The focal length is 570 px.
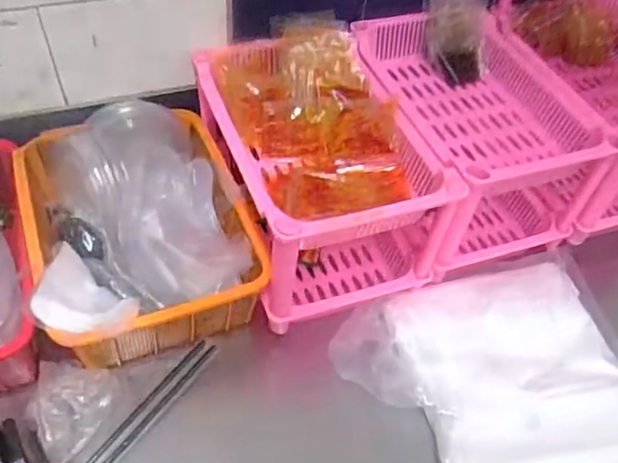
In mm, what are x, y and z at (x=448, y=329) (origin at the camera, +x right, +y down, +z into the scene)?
(152, 107, 628)

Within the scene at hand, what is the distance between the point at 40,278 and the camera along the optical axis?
1.778 ft

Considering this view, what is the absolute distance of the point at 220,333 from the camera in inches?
24.60

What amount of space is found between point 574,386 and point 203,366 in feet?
1.252

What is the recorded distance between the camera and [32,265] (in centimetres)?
55.4

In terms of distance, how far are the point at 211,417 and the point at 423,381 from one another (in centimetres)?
21.9

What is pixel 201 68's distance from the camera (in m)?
0.658

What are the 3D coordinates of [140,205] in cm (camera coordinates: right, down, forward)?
(-18.4, -2.8, 61.8)

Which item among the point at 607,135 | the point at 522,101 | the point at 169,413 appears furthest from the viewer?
the point at 522,101

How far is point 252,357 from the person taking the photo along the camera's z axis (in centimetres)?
60.7

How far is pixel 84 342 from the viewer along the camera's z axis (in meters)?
0.502

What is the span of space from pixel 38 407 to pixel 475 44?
26.27 inches

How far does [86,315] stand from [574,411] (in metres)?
0.487

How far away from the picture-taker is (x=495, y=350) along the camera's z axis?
2.031 ft

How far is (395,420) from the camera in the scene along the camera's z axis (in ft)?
1.920

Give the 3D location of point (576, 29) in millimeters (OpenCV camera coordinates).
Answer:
(369, -280, 799)

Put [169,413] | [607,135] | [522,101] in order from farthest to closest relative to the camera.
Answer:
[522,101] → [607,135] → [169,413]

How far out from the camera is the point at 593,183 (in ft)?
2.170

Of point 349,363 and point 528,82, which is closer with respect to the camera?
point 349,363

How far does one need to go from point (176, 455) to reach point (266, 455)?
90 millimetres

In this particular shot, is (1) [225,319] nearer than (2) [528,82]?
Yes

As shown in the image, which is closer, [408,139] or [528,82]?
[408,139]

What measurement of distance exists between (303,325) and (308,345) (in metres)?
0.023
